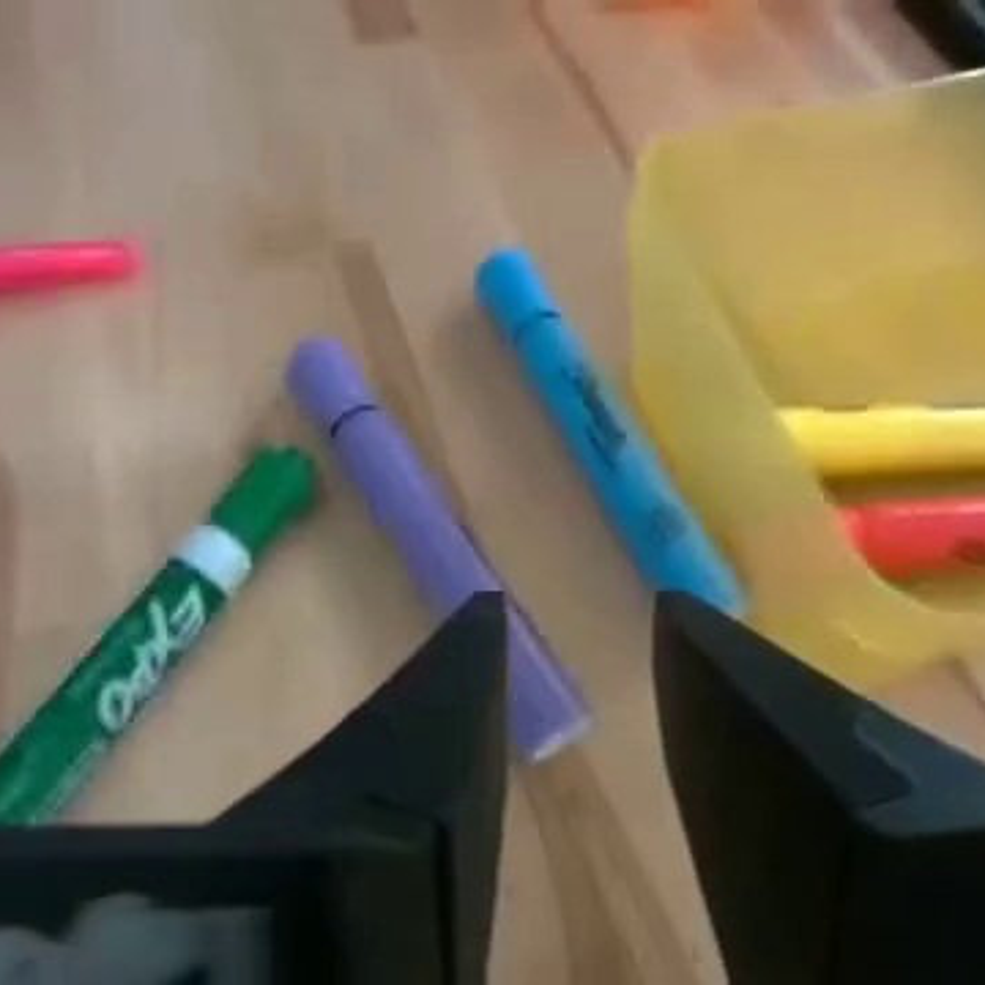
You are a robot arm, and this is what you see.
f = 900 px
- If I wanted my jaws lined up with the purple marker at (430, 548), how far would I slide sideways? Report lengths in mm. Number only. Count right as positive.
= -29
- If I wanted my jaws lined up with the yellow bin at (740, 222), how far would I slide sideways? Report lengths in mm. Number only. Count right as positive.
= +49
- How deep is the yellow bin at (740, 222) relative to the fingertips, in the gripper's pointing direction? Report lengths in mm. Number only.
= 147
